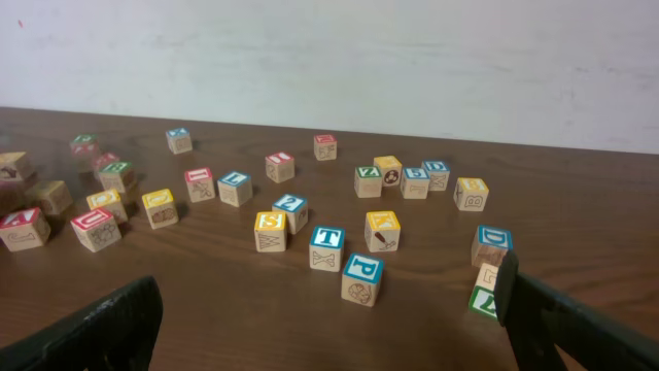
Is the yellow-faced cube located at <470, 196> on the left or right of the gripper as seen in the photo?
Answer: right
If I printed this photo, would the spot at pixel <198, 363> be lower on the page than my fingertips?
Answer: yes
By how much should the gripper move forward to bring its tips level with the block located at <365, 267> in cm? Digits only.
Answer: 15.8
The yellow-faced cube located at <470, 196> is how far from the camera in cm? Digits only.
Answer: 40.3
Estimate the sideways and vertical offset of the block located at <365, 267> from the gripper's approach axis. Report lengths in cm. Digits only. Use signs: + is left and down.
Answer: [-3.2, 11.1]
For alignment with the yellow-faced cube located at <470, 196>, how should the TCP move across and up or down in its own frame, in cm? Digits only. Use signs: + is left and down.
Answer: [-17.2, 11.0]
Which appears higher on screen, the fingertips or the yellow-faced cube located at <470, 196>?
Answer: the yellow-faced cube located at <470, 196>
